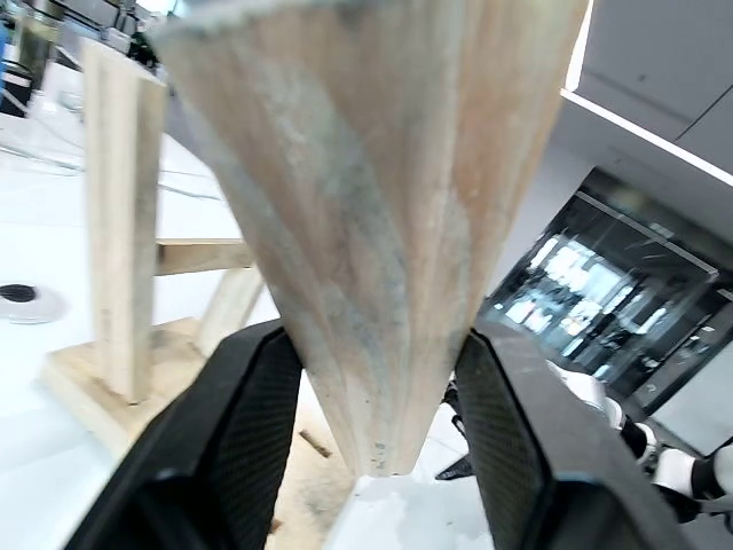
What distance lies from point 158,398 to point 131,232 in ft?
0.476

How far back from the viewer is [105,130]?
156 mm

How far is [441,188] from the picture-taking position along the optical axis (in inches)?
1.97

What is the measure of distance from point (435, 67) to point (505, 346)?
50 millimetres

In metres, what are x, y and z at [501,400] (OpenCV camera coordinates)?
(0.022, 0.018, 0.061)

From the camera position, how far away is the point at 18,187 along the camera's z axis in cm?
43.1

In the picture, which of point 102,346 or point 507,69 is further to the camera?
point 102,346

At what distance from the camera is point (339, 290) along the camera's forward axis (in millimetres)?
62

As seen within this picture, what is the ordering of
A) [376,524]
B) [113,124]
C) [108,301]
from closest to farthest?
[113,124]
[108,301]
[376,524]

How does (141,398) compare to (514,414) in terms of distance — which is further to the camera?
(141,398)

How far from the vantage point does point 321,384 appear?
0.298 ft

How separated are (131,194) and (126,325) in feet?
0.276

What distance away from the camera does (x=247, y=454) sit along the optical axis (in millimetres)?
62

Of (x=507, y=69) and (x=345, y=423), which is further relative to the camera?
(x=345, y=423)

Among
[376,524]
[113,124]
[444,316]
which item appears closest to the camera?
[444,316]

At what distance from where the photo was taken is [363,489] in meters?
0.344

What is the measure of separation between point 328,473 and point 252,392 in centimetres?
27.2

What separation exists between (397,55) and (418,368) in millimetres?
60

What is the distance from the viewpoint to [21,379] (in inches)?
9.78

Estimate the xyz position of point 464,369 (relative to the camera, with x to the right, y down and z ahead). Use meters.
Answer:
(0.021, 0.017, 0.082)

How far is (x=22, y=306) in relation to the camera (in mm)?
294

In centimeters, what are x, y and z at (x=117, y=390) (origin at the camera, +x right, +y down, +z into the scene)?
(-17.9, 6.3, 24.3)
